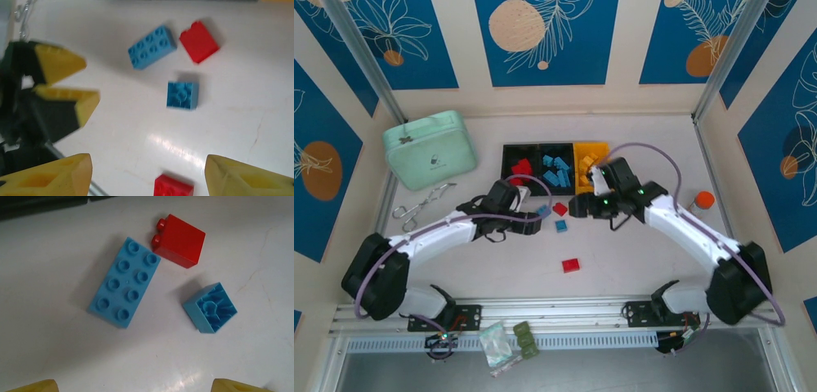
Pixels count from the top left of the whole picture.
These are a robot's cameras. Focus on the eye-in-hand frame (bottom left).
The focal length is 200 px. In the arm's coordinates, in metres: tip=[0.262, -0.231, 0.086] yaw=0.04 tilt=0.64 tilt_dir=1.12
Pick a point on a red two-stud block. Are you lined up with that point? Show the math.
Red two-stud block: at (180, 240)
Where the gripper would land if it went straight down: (105, 368)
Gap right in the image: about 0.059 m
Gap up in the image: about 0.105 m
Image right, in the arm's axes = (cos(yaw), sin(yaw)) = (cos(0.04), sin(0.04)) = (0.999, 0.040)
Image up, in the arm's axes = (-sin(yaw), cos(yaw)) = (-0.040, 0.999)
Move = gap right * image right + gap up * image up = 0.059 * (0.999, 0.040) + 0.105 * (-0.040, 0.999) = (0.055, 0.107) m
Goal = tip + move = (0.262, -0.231) + (0.055, 0.107) = (0.317, -0.124) m
Length of the move = sqrt(0.055^2 + 0.107^2) = 0.120 m
Lined up (within 0.02 m)? 0.120 >= 0.02, so no
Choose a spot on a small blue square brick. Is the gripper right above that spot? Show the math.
Small blue square brick: at (210, 307)
Where the gripper would land if it went straight down: (105, 368)
Gap right in the image: about 0.091 m
Gap up in the image: about 0.049 m
Image right, in the arm's axes = (cos(yaw), sin(yaw)) = (cos(0.04), sin(0.04)) = (0.999, 0.040)
Image up, in the arm's axes = (-sin(yaw), cos(yaw)) = (-0.040, 0.999)
Move = gap right * image right + gap up * image up = 0.091 * (0.999, 0.040) + 0.049 * (-0.040, 0.999) = (0.089, 0.053) m
Goal = tip + move = (0.262, -0.231) + (0.089, 0.053) = (0.351, -0.178) m
Length of the move = sqrt(0.089^2 + 0.053^2) = 0.104 m
Lined up (within 0.02 m)? 0.104 >= 0.02, so no
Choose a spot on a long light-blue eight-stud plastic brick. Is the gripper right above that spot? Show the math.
Long light-blue eight-stud plastic brick: at (124, 282)
Where the gripper would land if it went straight down: (105, 368)
Gap right in the image: about 0.010 m
Gap up in the image: about 0.065 m
Image right, in the arm's axes = (cos(yaw), sin(yaw)) = (cos(0.04), sin(0.04)) = (0.999, 0.040)
Image up, in the arm's axes = (-sin(yaw), cos(yaw)) = (-0.040, 0.999)
Move = gap right * image right + gap up * image up = 0.010 * (0.999, 0.040) + 0.065 * (-0.040, 0.999) = (0.007, 0.065) m
Goal = tip + move = (0.262, -0.231) + (0.007, 0.065) = (0.269, -0.166) m
Length of the move = sqrt(0.007^2 + 0.065^2) = 0.065 m
Lined up (within 0.02 m)? 0.065 >= 0.02, so no
